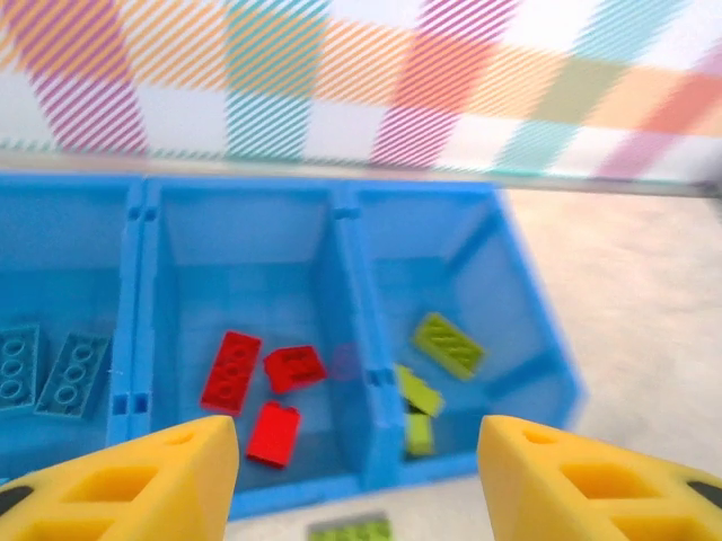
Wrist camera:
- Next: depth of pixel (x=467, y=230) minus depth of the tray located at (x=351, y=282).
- 11.9 cm
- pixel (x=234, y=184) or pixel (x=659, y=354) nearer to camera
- pixel (x=234, y=184)
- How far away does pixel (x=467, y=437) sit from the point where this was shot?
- 40.1 cm
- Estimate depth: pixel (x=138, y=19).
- 37.4 cm
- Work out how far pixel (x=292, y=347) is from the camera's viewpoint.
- 37.8 cm
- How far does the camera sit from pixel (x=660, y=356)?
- 50.6 cm
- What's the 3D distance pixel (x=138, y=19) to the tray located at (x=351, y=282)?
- 29.2 cm
